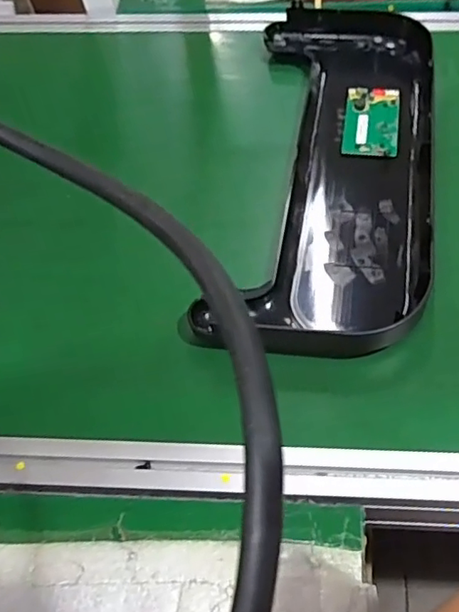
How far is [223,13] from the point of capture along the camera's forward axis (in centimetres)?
83.0

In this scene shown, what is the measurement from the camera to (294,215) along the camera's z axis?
1.909 feet

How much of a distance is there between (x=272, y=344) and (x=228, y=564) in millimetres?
195

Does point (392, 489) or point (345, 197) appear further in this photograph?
point (345, 197)

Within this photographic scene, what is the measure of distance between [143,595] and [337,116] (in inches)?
21.58

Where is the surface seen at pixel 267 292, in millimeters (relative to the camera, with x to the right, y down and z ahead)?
(40, -8, 528)

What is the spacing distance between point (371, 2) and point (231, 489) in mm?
723

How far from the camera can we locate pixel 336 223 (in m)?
0.575

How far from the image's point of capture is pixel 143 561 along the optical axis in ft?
1.287

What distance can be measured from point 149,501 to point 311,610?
15.2 centimetres

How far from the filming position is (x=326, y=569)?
369 mm

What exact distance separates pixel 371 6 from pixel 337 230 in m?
0.441

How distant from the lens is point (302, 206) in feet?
1.932

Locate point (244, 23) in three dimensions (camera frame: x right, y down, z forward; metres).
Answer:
(0.030, -0.357, 0.797)

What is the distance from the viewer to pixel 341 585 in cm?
36.0

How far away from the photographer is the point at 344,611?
349 millimetres

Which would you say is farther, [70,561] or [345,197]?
[345,197]

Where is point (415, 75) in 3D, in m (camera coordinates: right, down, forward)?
(0.234, -0.272, 0.705)

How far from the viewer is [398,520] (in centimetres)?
41.6

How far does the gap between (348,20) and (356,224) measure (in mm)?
313
